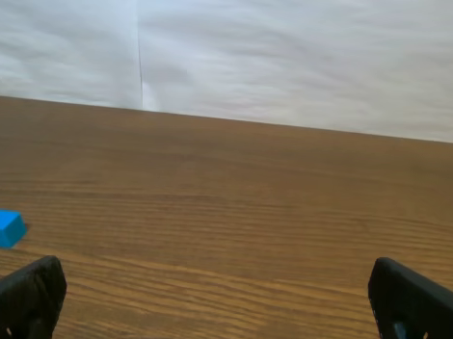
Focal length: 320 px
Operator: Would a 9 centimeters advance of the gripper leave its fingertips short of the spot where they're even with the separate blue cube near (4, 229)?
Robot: yes
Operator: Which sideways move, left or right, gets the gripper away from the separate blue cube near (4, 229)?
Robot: right
